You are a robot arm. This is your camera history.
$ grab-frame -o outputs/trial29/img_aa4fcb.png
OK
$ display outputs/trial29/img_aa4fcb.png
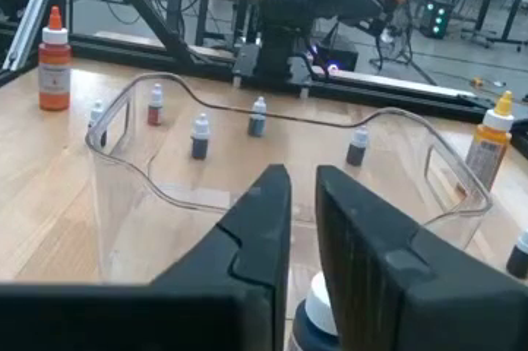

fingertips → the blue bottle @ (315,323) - 12.6 cm
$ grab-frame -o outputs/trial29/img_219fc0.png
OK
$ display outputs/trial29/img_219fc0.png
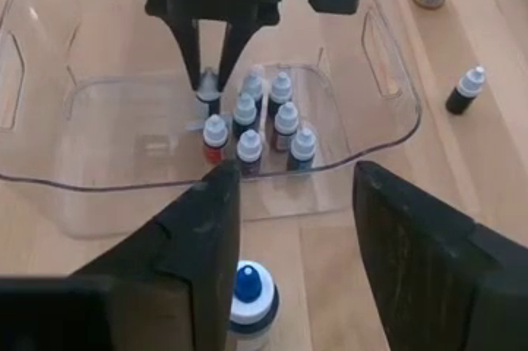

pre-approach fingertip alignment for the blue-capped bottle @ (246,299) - 1.2 cm to the left / 10.9 cm down
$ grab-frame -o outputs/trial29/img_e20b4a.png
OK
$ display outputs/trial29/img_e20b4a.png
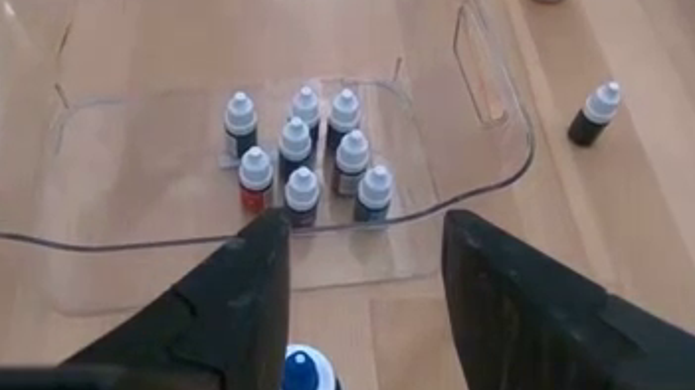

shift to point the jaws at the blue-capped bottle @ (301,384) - 1.1 cm to the left / 10.4 cm down
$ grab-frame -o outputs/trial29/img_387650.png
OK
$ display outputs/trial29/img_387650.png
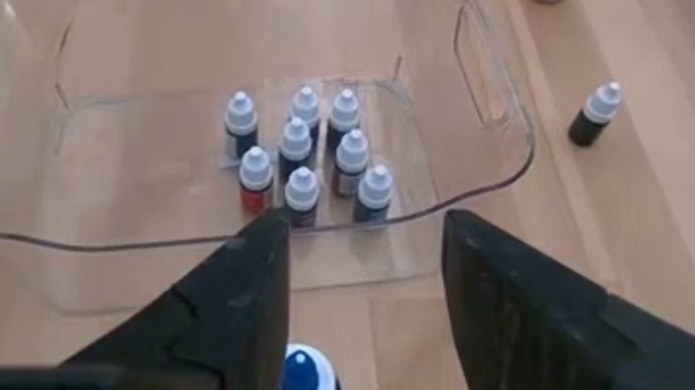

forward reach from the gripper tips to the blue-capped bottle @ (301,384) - 9.1 cm
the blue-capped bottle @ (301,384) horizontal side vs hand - Left
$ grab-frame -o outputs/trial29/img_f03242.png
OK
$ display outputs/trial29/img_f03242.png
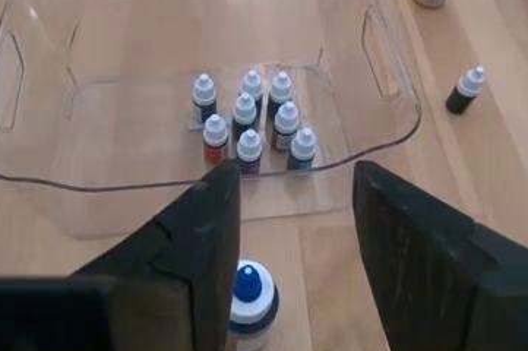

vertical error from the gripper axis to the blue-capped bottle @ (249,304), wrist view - 11.2 cm down
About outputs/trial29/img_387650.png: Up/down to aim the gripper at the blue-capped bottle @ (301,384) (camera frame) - Down
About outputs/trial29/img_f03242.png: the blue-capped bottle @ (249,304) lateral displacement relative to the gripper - 1.1 cm to the left
